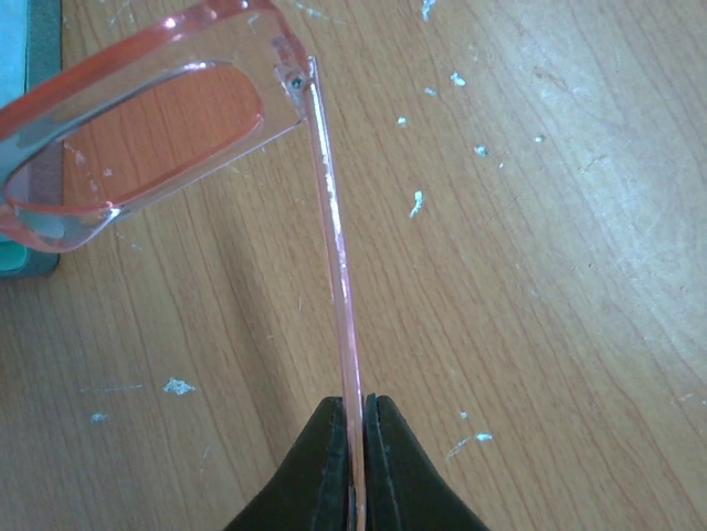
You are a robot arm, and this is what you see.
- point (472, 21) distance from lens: 17.1 cm
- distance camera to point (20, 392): 18.6 cm
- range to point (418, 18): 17.4 cm
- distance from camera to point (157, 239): 18.3 cm
